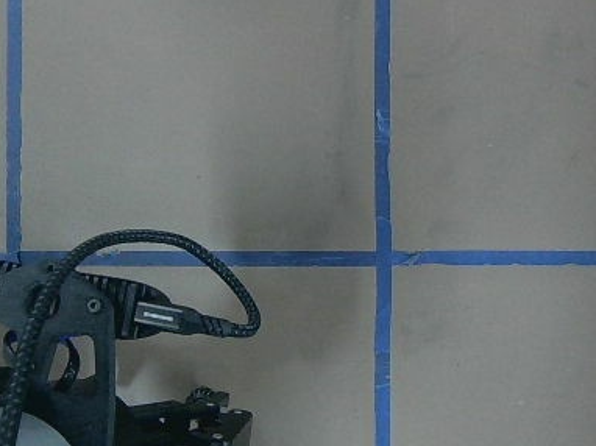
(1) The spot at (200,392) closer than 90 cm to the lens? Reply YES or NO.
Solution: YES
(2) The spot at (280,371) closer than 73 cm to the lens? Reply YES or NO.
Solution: YES
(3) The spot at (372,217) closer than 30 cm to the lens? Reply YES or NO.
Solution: NO
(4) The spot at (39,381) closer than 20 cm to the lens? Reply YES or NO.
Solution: NO
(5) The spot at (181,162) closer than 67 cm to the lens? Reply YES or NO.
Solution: YES
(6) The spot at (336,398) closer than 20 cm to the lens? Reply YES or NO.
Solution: NO
